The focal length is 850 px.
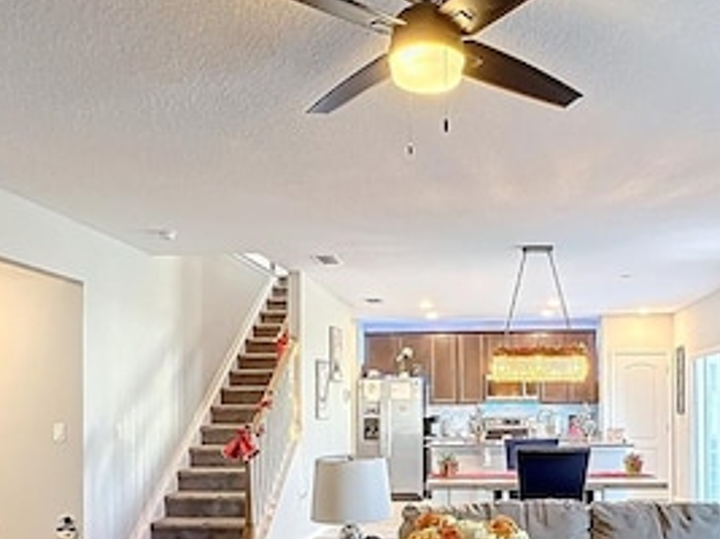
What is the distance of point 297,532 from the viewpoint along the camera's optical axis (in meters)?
7.84

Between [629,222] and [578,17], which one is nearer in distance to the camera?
[578,17]

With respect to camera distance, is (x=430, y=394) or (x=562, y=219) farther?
(x=430, y=394)

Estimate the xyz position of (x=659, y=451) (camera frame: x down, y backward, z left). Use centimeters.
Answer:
(244, -1093, -404)

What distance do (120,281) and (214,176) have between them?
7.72 feet

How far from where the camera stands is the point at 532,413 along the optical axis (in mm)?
12024

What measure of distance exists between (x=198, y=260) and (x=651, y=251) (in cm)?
441

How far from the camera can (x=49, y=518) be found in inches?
240

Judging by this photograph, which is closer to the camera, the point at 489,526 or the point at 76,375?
the point at 489,526

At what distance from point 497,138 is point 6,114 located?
2.12 m

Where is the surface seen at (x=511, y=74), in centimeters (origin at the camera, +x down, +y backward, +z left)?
(-55, -257, -45)

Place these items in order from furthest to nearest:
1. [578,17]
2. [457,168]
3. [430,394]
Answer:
1. [430,394]
2. [457,168]
3. [578,17]

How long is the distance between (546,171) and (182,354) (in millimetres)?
4650

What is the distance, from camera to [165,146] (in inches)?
170

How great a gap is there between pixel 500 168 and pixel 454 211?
986mm

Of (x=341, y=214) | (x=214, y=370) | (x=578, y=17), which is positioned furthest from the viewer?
(x=214, y=370)

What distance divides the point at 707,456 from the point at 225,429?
5438 mm

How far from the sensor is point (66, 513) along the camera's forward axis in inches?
238

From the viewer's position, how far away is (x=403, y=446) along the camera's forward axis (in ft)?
37.3

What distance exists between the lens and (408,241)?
6436 millimetres

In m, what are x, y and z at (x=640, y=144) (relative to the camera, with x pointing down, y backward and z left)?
(-0.57, -4.05, -1.33)

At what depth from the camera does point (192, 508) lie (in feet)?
23.9

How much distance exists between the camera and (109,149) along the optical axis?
4396mm
